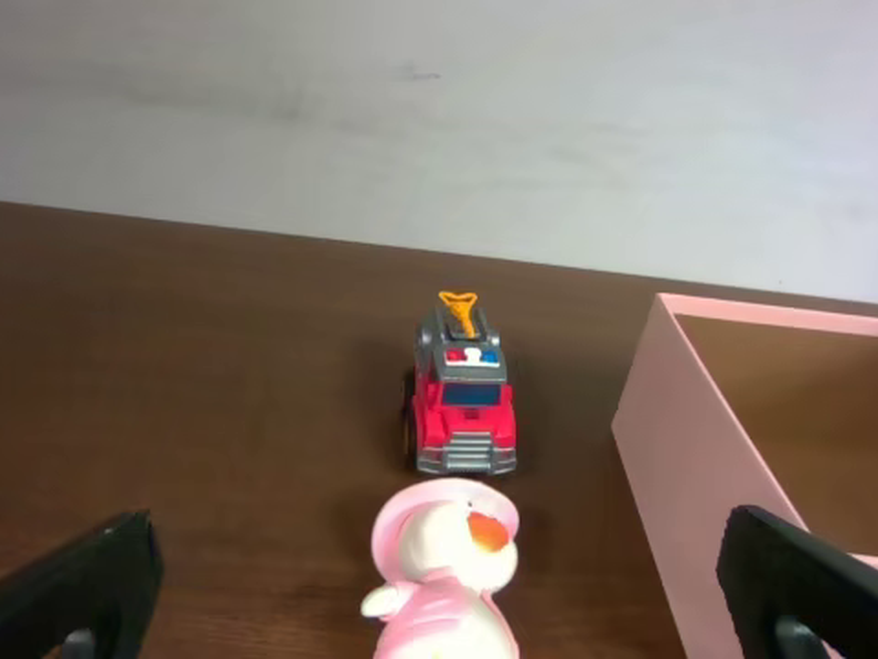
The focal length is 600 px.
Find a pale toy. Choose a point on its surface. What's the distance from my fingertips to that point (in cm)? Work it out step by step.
Where the fingertips would meet: pixel (437, 541), depth ≈ 9.5 cm
Pale toy: pixel (449, 520), depth ≈ 25.2 cm
Forward = object depth - fingertip depth = 25.2 - 9.5 = 15.7 cm
Right of the fingertips ≈ 0.3 cm
Down from the fingertips ≈ 4.7 cm
Straight-line distance = √(forward² + right² + down²) = √(15.7² + 0.3² + 4.7²) = 16.4 cm
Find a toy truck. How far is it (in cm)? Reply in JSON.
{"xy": [456, 390], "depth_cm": 31.3}
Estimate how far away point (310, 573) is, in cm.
28.0
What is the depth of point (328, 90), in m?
0.556
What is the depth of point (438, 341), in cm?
34.0
